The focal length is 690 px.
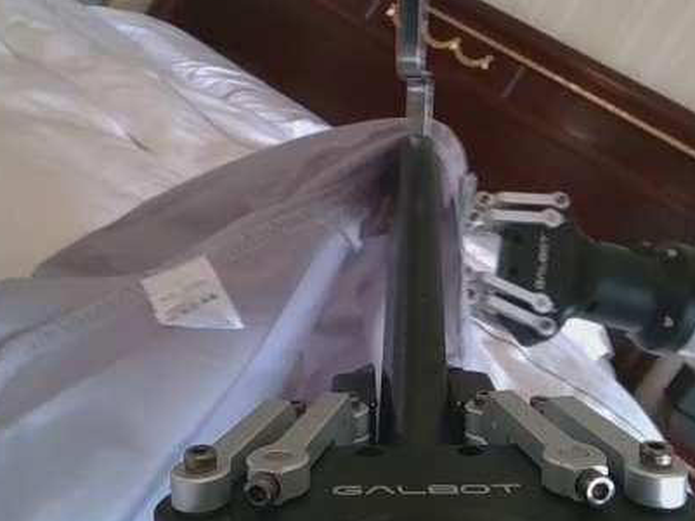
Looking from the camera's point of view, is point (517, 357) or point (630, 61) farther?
point (630, 61)

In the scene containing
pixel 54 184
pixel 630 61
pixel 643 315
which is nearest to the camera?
pixel 643 315

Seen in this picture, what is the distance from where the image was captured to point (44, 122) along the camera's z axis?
0.839 metres

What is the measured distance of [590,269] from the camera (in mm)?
394

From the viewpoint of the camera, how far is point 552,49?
1.791 meters

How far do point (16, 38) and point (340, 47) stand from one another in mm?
1080

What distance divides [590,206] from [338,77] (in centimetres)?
83.1

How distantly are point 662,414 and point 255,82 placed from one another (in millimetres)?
1368

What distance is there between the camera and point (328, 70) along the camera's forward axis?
2.065 m

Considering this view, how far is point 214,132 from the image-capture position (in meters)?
1.108

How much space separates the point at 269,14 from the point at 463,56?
25.94 inches

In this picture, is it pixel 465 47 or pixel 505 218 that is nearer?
pixel 505 218

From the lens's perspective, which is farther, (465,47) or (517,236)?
(465,47)

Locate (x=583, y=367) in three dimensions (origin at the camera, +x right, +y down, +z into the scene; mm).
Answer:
(345, 157, 994)

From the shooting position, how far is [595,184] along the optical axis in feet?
5.785

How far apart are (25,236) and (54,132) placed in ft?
0.910

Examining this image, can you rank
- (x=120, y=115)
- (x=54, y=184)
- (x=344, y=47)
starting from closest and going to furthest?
(x=54, y=184) < (x=120, y=115) < (x=344, y=47)

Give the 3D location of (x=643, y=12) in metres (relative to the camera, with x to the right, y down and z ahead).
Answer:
(0.786, -0.658, 1.753)

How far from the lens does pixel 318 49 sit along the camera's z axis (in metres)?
2.077

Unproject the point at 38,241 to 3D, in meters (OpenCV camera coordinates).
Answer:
(-0.268, -0.017, 0.599)

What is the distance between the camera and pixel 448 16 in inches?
74.94

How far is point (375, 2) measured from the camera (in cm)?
199.4

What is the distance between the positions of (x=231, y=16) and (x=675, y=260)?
2053 mm
